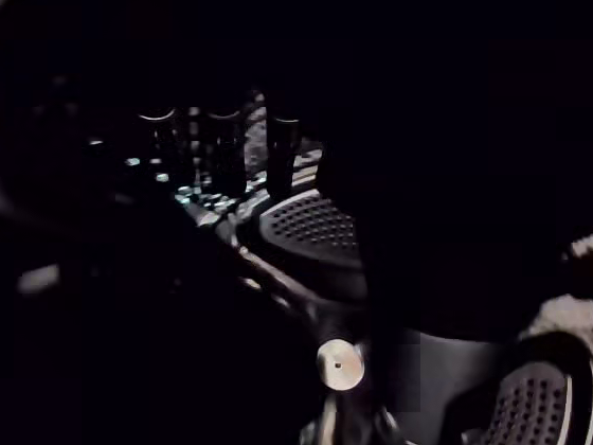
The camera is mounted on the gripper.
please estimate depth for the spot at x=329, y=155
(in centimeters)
7.8 centimeters

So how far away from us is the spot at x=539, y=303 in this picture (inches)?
6.2 inches

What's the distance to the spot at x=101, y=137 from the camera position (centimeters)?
8.9 centimeters

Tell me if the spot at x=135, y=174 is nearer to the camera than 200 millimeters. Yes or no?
yes

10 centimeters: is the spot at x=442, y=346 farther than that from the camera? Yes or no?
yes

